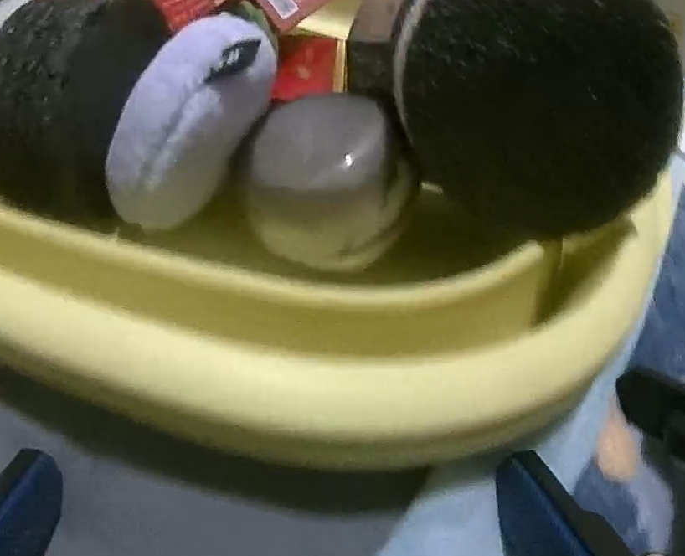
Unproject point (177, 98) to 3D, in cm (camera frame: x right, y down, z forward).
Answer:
(-3.6, -4.1, 10.7)

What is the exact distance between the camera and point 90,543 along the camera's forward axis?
88 mm

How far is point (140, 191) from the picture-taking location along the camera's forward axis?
11.4 cm

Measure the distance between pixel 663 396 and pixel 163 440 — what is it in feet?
0.415

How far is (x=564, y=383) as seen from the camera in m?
0.090

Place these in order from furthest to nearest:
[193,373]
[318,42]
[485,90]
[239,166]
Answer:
[318,42]
[239,166]
[485,90]
[193,373]

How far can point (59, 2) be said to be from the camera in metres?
0.107

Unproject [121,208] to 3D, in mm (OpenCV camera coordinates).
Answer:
(-54, -18, 119)

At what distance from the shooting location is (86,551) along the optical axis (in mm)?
87

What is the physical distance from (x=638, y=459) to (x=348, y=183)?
105 millimetres

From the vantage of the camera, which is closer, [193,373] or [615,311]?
[193,373]

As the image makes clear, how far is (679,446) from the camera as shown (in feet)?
0.353

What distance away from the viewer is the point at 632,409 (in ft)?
0.406

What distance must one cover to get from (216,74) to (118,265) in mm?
48

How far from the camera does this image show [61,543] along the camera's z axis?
86mm

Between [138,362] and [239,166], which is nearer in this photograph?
[138,362]

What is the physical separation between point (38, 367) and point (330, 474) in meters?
0.066

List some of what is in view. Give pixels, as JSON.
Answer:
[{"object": "yellow tray", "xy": [198, 337]}]
